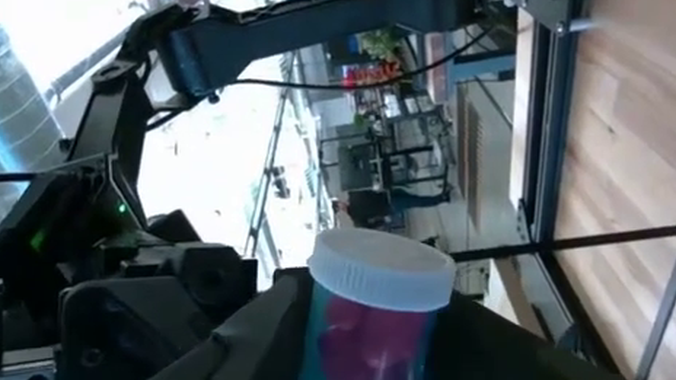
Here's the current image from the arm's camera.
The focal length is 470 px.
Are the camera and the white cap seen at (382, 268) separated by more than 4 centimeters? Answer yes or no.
yes
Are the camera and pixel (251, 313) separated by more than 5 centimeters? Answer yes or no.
yes
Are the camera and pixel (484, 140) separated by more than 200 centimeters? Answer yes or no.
yes
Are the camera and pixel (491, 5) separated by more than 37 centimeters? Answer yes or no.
yes
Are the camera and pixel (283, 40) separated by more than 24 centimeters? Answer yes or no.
yes
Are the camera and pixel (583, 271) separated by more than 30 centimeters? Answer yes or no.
yes
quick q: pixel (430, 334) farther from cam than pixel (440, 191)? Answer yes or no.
no
